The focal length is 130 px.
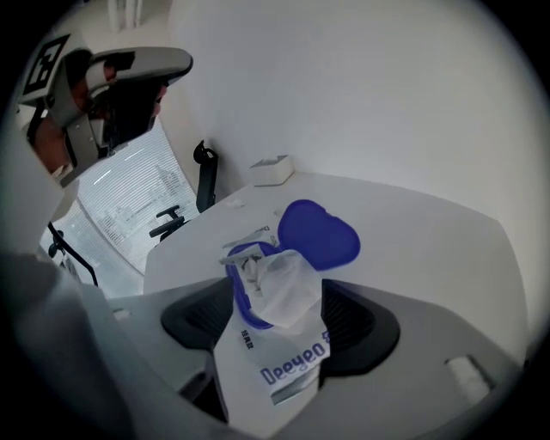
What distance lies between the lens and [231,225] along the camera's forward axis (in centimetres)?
29.4

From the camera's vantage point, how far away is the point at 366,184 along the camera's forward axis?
11.73 inches

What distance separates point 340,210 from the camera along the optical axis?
0.819 feet

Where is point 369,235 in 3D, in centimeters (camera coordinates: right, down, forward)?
(15.2, 2.9, 18.8)

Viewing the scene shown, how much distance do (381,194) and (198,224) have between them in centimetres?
48.2

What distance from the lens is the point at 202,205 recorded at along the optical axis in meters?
0.853

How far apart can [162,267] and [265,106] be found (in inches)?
22.74

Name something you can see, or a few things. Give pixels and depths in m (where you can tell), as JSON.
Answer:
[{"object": "crumpled white wipe", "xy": [288, 289]}, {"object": "grey box", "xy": [273, 169], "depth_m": 0.375}, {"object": "white wet wipe pack", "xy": [292, 365]}]

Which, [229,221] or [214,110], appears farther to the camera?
[214,110]

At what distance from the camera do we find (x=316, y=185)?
351 millimetres

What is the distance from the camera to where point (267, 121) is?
41.8 cm

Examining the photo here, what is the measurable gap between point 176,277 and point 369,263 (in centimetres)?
33.6

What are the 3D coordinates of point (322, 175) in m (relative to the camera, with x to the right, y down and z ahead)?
(0.142, -0.133, 0.388)

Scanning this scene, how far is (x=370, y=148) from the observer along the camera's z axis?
254mm

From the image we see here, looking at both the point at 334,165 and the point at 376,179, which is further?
the point at 334,165

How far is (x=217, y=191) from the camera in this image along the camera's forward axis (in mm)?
1255

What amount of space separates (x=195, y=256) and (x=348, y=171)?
443mm
